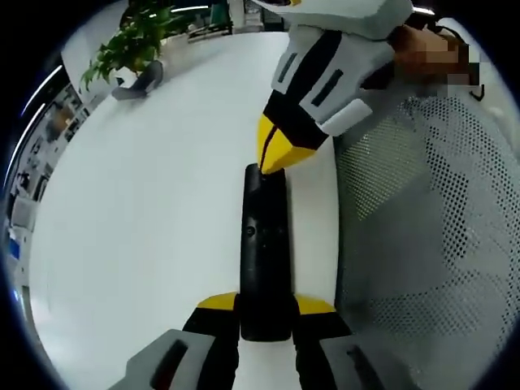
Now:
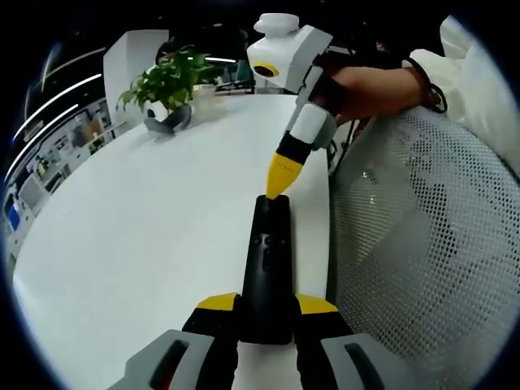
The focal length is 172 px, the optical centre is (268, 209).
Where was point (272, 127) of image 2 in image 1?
[255, 72]
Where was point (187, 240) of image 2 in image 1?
[178, 228]
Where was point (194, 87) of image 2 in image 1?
[162, 41]
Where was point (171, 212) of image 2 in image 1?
[155, 196]
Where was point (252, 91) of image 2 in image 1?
[229, 32]
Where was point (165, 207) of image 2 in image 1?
[148, 191]
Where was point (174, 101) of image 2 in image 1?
[141, 62]
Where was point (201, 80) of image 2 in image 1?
[170, 33]
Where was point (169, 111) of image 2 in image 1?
[138, 73]
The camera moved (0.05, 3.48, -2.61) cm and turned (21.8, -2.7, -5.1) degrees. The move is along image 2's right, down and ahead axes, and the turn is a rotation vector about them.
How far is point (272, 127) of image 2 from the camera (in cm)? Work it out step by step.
In image 1: (255, 72)
Lens distortion: too large to triangulate
Estimated depth ≈ 43.2 cm
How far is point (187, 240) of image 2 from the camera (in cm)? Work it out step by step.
In image 1: (178, 228)
Lens distortion: too large to triangulate
Estimated depth ≈ 16.6 cm
